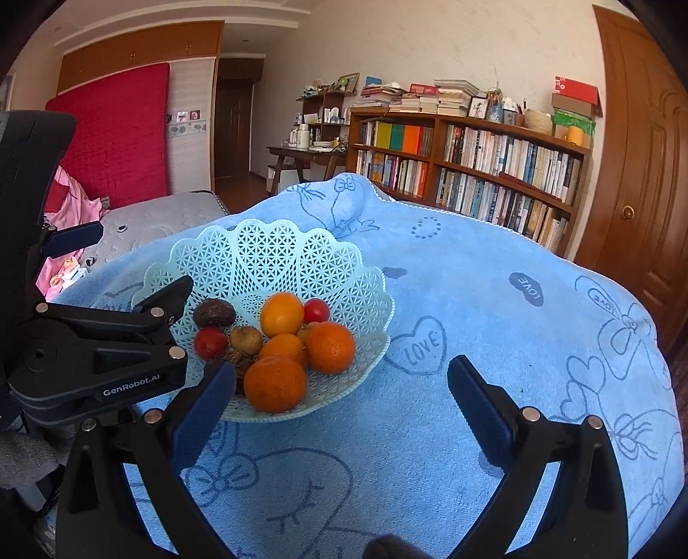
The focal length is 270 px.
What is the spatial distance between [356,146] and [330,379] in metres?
1.97

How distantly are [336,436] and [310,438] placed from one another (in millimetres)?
18

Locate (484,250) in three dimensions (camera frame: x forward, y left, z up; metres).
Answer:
(0.402, -0.242, 0.056)

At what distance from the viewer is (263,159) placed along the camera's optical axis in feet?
13.80

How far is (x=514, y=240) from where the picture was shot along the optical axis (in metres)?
0.42

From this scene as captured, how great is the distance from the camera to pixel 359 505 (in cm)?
11.9

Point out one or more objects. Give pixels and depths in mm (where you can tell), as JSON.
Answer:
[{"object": "wooden door", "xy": [636, 142]}, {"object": "blue towel", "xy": [473, 310], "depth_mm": 283}, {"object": "bookshelf", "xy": [473, 167], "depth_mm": 1150}, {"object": "pale green lattice basket", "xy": [267, 250], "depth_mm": 282}, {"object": "desk", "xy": [301, 158]}, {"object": "dark brown passion fruit", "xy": [214, 312], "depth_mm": 198}]

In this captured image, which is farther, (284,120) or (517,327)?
(284,120)

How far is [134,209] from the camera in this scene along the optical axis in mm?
1612

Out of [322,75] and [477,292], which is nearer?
[477,292]

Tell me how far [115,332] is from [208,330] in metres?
0.11

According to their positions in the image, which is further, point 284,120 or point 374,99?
point 284,120

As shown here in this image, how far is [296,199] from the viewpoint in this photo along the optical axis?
371 mm

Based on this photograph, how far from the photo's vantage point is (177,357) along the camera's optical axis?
8.9cm

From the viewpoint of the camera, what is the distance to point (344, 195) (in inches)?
15.76

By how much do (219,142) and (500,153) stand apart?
16.458ft

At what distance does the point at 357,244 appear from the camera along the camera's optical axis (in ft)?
1.28

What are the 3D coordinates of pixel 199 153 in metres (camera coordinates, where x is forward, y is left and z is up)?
(2.809, 1.869, 1.705)
